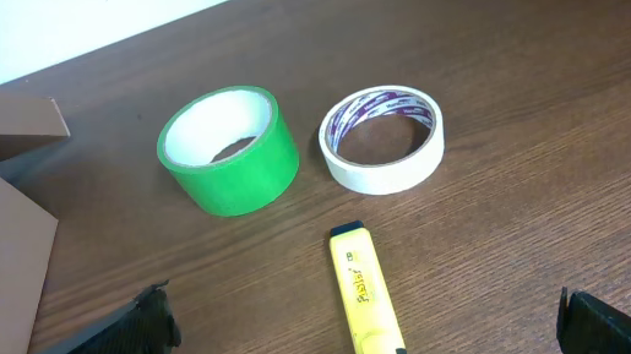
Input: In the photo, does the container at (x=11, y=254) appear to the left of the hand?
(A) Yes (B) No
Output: A
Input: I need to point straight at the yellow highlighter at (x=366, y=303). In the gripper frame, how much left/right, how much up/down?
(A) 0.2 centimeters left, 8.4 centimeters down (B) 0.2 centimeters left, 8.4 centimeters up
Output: A
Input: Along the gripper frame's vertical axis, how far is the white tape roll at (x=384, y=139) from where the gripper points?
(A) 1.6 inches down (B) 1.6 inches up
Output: A
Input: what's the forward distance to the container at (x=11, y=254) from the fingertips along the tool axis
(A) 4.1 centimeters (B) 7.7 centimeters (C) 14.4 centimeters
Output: C
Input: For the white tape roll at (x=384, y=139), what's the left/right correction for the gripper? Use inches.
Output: 0.4 inches right
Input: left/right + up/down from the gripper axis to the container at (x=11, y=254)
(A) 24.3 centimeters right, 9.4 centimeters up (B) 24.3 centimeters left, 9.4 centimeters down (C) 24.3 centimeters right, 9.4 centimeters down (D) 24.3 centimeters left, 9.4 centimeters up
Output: B
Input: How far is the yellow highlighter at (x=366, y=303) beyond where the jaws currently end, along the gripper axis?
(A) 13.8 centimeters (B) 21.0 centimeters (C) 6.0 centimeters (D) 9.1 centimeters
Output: D
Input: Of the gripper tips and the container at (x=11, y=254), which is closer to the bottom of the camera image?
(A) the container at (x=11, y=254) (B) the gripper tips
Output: B
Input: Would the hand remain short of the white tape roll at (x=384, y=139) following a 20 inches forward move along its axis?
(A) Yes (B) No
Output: B
